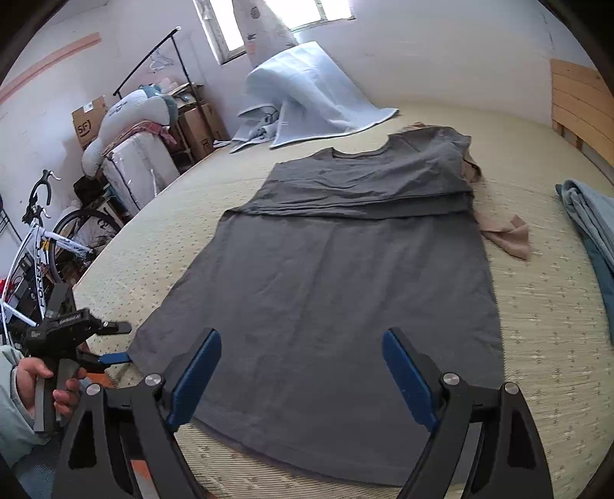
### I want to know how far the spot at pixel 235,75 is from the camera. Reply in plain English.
1.154 meters or so.

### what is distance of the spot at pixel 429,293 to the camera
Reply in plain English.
Roughly 0.236 meters from the viewpoint.

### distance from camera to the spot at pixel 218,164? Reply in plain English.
0.925 meters, roughly.

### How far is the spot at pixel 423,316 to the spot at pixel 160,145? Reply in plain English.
Just about 1.506 meters.

